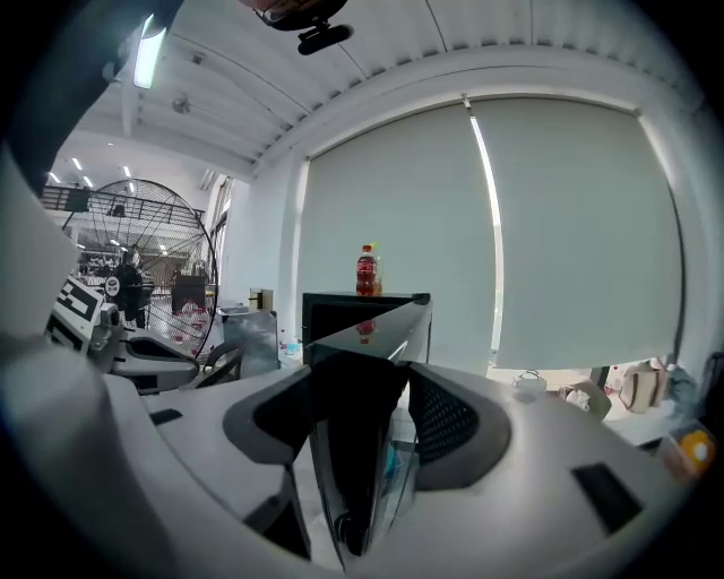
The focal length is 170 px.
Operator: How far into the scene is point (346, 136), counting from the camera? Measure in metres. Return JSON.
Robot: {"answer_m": 1.44}
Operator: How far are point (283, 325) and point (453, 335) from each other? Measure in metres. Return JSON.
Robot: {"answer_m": 1.55}
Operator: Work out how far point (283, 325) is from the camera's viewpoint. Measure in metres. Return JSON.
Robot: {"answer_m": 1.64}
